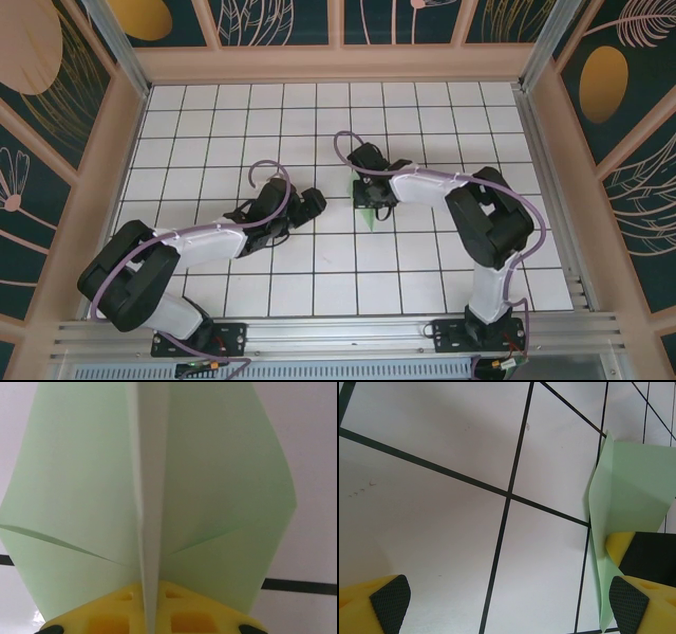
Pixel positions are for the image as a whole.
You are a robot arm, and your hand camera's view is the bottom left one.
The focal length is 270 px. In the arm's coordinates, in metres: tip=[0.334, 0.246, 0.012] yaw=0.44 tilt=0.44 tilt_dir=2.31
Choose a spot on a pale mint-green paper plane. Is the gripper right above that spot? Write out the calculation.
Pale mint-green paper plane: at (214, 479)
Where the gripper would land: (150, 593)
Error right in the picture ~ 0.022 m
Error up in the picture ~ 0.039 m
Picture right, in the arm's axes = (cos(yaw), sin(yaw)) = (cos(0.44), sin(0.44)) = (0.905, 0.426)
Picture up, in the arm's axes = (-sin(yaw), cos(yaw)) = (-0.426, 0.905)
Move = error right * picture right + error up * picture up = 0.022 * (0.905, 0.426) + 0.039 * (-0.426, 0.905) = (0.003, 0.045) m
Target = tip + move = (0.334, 0.246) + (0.003, 0.045) = (0.337, 0.291) m
Distance to move = sqrt(0.003**2 + 0.045**2) = 0.045 m
Lined up (within 0.02 m)? 0.045 >= 0.02, so no
